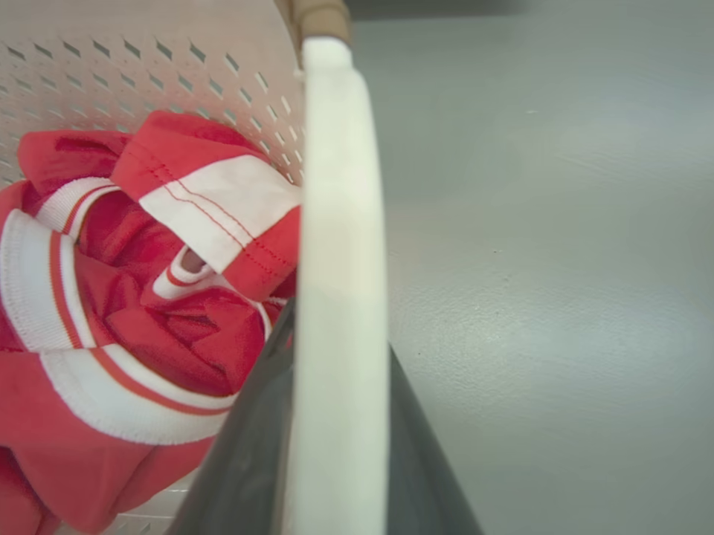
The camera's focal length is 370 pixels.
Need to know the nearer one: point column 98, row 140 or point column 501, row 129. Point column 98, row 140
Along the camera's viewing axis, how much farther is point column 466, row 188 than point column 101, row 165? Approximately 3.2 cm
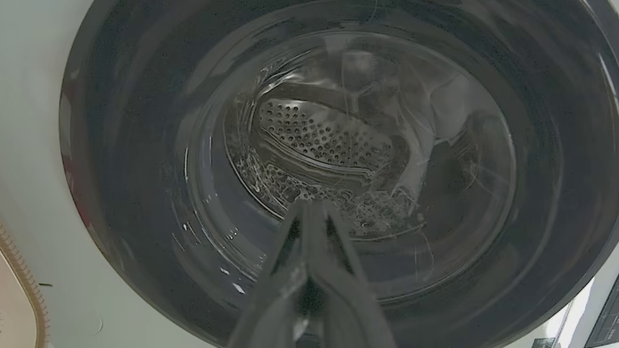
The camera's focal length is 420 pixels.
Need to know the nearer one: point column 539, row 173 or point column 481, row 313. Point column 539, row 173
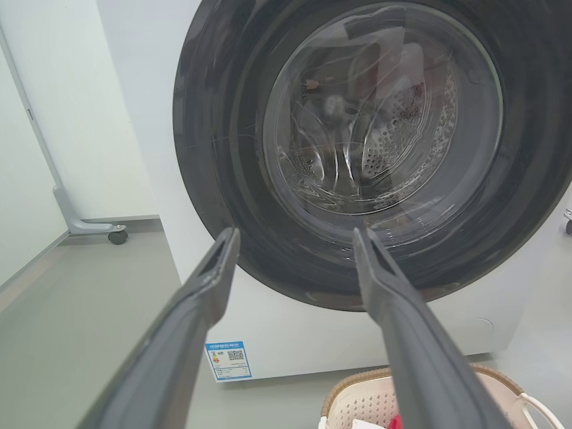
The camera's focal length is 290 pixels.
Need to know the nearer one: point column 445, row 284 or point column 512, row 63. Point column 512, row 63
